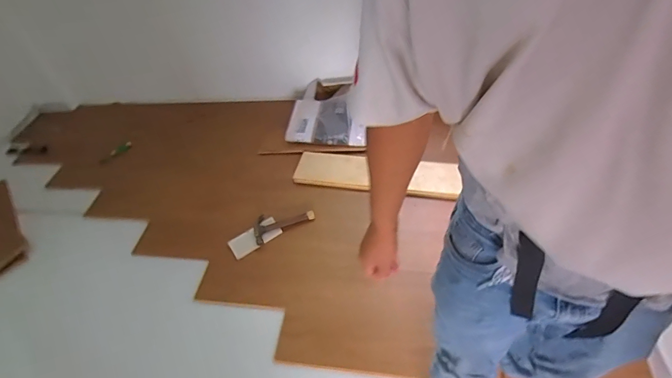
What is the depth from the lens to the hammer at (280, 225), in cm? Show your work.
Opposite edges: (255, 240), (313, 211)
Real size parallel to the image plane ≈ 29.8 cm
Size in pixels = √((313 - 255)² + (240 - 211)²) = 65 px
Focal length ≈ 380 px
Depth = focal length × real size / size in pixels = 380 × 29.8 / 65 = 174.2 cm
